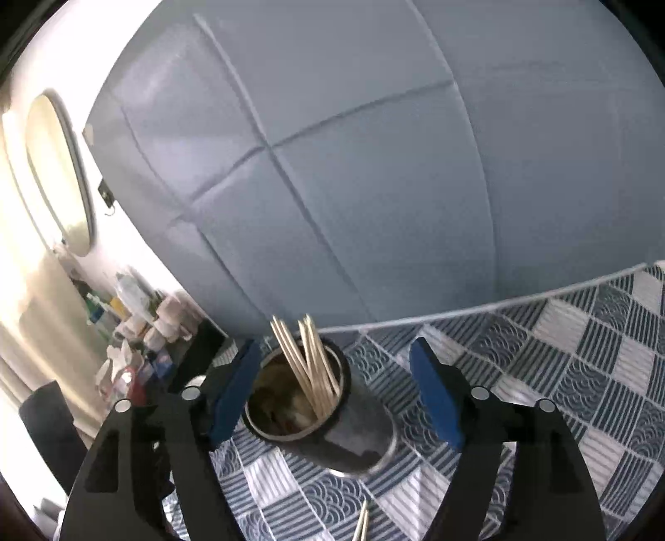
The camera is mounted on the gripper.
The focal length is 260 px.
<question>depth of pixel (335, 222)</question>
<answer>30.5 centimetres</answer>
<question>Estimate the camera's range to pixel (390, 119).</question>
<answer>20.8 centimetres</answer>
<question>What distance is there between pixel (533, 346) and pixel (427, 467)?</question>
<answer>21.0 centimetres</answer>
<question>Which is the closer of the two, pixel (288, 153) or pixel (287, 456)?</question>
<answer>pixel (288, 153)</answer>
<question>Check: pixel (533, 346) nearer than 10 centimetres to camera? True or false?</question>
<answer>false</answer>
